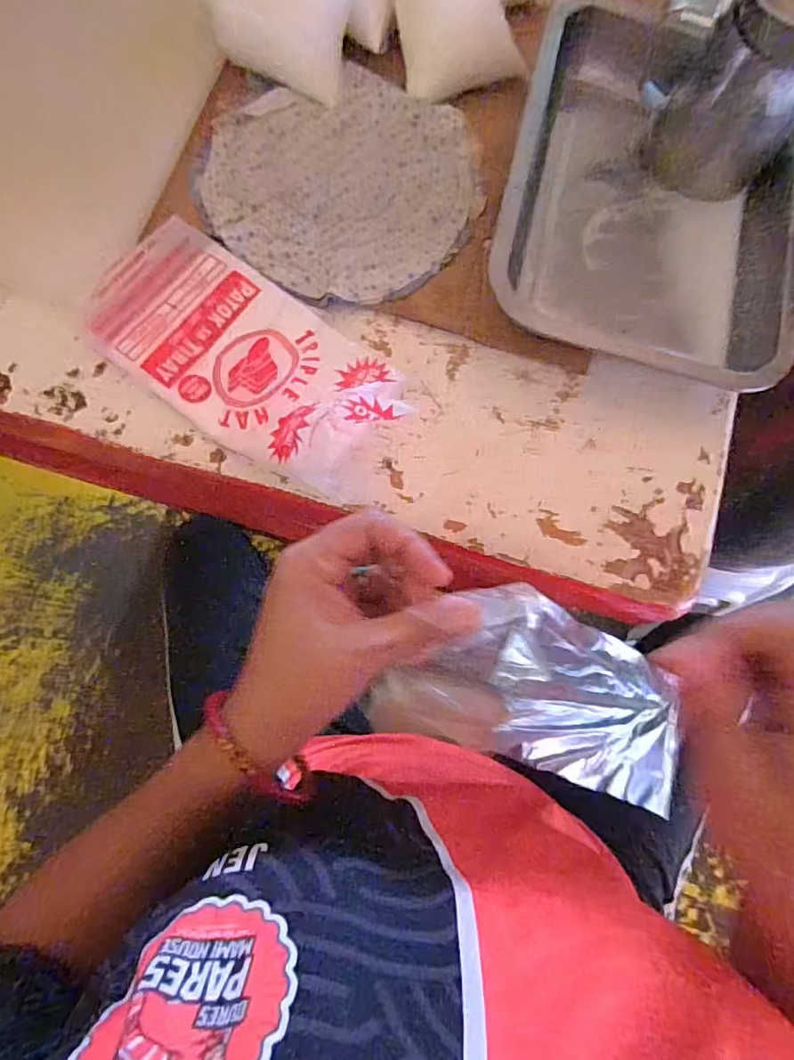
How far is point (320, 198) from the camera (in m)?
0.36
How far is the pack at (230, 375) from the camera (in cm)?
32.9
